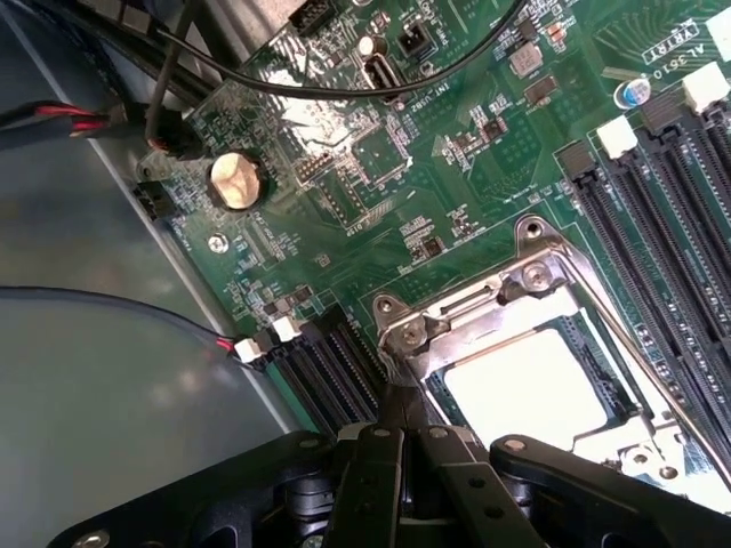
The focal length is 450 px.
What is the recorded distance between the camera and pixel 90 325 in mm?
140

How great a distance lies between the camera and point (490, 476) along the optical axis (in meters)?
0.089

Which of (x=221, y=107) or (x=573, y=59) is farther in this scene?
(x=221, y=107)

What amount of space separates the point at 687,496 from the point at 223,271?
0.187 m

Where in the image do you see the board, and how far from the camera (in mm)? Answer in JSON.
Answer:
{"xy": [343, 218], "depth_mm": 159}

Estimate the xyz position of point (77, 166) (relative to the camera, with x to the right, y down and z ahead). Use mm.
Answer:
(-105, -41, 162)

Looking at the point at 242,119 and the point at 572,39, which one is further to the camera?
the point at 242,119

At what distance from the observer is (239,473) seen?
0.092 m

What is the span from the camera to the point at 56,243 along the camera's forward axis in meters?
0.142

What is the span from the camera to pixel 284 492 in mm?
98

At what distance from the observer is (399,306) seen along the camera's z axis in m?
0.161

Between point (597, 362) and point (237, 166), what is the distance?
138mm

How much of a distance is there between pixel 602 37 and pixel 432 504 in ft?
0.414

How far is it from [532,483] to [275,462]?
56 millimetres

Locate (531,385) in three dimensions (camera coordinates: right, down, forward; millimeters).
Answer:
(55, 35, 148)

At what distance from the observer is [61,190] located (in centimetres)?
15.2

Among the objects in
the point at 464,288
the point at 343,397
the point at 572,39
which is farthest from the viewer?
the point at 343,397

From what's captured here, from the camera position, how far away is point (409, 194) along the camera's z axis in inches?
5.88
